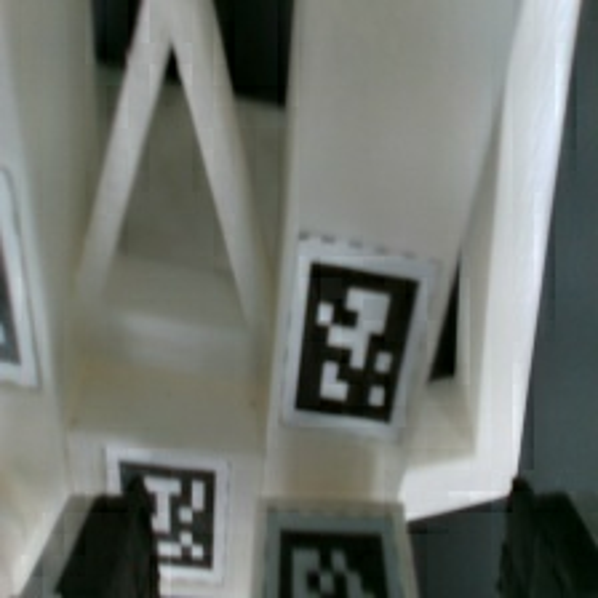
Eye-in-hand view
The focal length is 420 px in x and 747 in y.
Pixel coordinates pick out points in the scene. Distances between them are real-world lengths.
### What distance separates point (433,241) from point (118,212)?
Taking depth into account, point (433,241) and point (118,212) are 0.057 m apart.

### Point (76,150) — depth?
The camera sees point (76,150) at a depth of 0.082 m.

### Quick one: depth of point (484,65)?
The z-distance from the camera to point (484,65) is 0.062 m.

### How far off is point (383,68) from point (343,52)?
The actual distance between point (343,52) and point (383,68) is close to 0.006 m.

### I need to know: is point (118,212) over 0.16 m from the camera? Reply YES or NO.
NO.

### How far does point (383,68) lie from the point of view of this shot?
From the viewpoint of this photo, point (383,68) is 0.062 m away.

